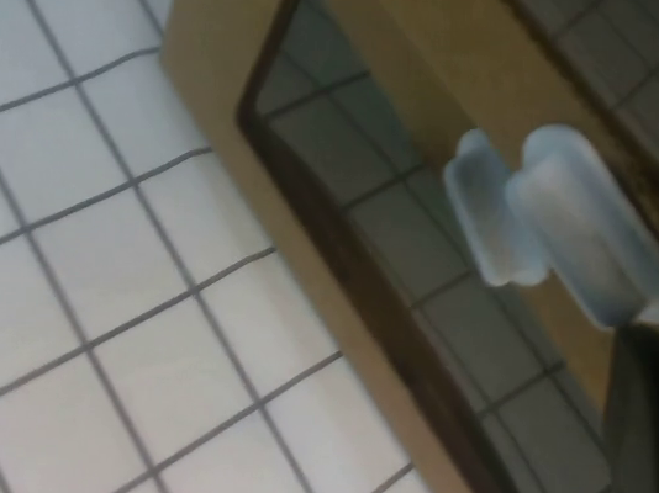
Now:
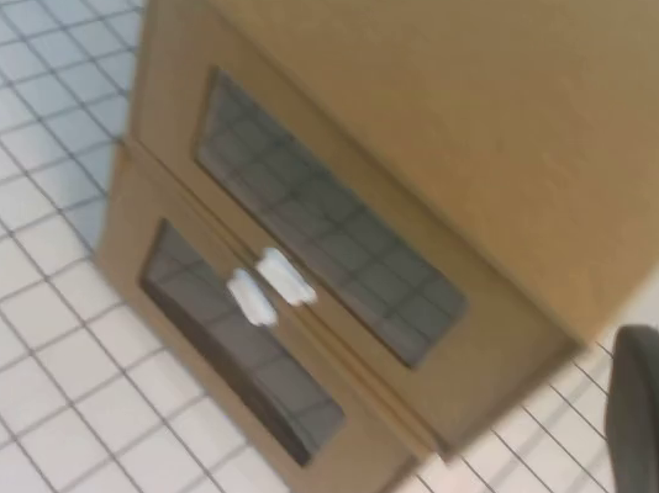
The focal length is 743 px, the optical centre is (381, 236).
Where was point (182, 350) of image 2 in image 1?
[305, 264]
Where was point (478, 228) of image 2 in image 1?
out of view
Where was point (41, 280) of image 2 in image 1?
[67, 83]
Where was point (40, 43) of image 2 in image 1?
out of view
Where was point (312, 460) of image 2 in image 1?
out of view
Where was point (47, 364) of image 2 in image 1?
[51, 252]
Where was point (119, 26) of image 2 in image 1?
out of view
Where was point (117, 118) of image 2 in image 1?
out of view
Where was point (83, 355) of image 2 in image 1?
[121, 243]
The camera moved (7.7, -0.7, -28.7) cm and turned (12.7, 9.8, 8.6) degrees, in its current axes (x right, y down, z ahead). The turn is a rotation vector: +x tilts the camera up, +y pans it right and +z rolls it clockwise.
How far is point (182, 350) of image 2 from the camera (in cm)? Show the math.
Match in image 1: (305, 264)
Lens distortion: small
Corrected for the turn = (305, 264) rotated by (-12.7, -9.8, -8.6) degrees = (186, 459)
Parallax in y = 459 - 350 = 109 px
Pixels from centre = 459 - 236 = 223 px
Depth = (focal length · move down - pixels from centre · move ahead) / parallax = (743 · (-0.7) - 223 · (-28.7)) / 109 = (-520.1 - (-6400.1)) / 109 = 5880 / 109 = 53.9 cm
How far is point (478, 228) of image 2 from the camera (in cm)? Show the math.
Match in image 1: out of view, so can't triangulate
Depth ≈ 32.3 cm
